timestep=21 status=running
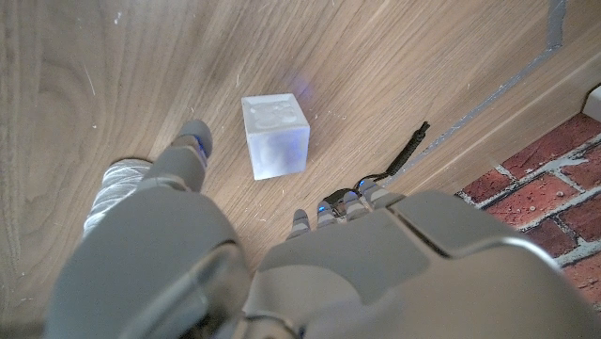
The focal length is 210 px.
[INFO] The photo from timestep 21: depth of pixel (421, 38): 0.205 m
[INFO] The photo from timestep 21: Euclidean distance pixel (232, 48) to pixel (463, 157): 0.454 m
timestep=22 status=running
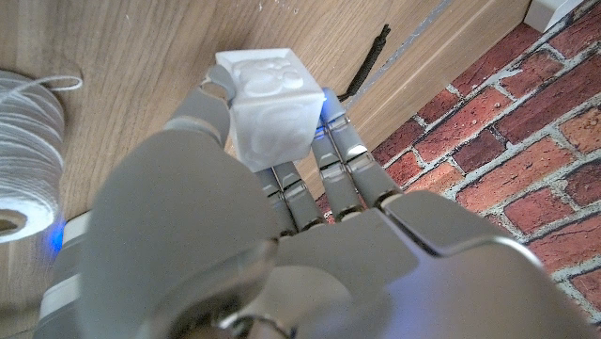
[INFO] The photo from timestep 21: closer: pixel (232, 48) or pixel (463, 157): pixel (232, 48)
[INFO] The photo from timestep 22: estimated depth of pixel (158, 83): 0.196 m
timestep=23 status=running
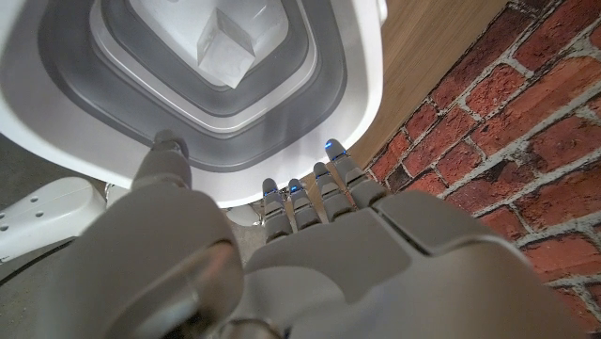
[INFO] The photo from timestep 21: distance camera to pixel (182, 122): 0.196 m
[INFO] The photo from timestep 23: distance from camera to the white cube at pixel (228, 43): 0.247 m
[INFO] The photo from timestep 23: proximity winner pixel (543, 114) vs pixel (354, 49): pixel (354, 49)
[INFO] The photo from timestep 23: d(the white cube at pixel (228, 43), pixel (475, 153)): 0.512 m
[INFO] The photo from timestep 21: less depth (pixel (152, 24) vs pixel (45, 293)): pixel (152, 24)
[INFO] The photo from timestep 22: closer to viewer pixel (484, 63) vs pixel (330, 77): pixel (330, 77)
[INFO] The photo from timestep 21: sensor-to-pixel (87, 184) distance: 0.213 m
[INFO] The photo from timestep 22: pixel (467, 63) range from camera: 0.464 m
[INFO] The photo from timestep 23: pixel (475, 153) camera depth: 0.446 m
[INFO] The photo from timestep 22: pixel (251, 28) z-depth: 0.195 m
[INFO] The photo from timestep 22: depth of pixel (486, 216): 0.456 m
